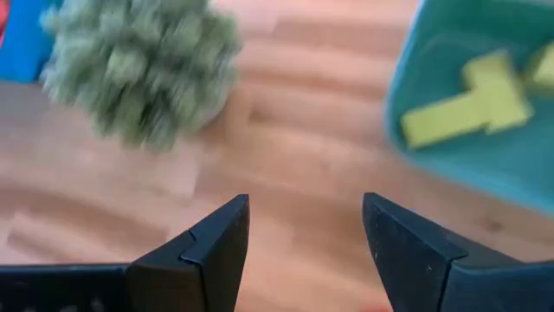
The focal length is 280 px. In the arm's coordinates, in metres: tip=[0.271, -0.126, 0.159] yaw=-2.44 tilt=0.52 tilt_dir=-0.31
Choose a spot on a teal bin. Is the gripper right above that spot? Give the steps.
Teal bin: at (467, 158)
Going straight down, the gripper lands at: (343, 187)
Offset right in the image ≈ 0.107 m
Offset up in the image ≈ 0.027 m
Image right, in the arm's axes = (cos(yaw), sin(yaw)) = (cos(-2.44), sin(-2.44)) = (-0.764, -0.645)
Image up, in the arm's axes = (-sin(yaw), cos(yaw)) = (0.645, -0.764)
Move = offset right × image right + offset up × image up = 0.107 × (-0.764, -0.645) + 0.027 × (0.645, -0.764) = (-0.064, -0.090) m
New position = tip + move = (0.271, -0.126) + (-0.064, -0.090) = (0.207, -0.216) m
Distance to move = √((-0.064)² + (-0.090)²) = 0.110 m
Lined up (within 0.02 m)? 0.110 ≥ 0.02, so no
